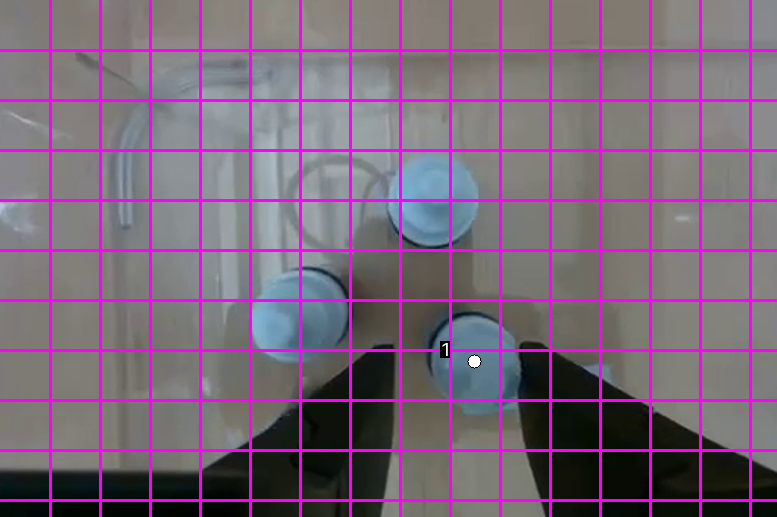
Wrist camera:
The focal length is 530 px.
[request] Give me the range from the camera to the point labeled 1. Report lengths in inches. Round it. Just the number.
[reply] 4
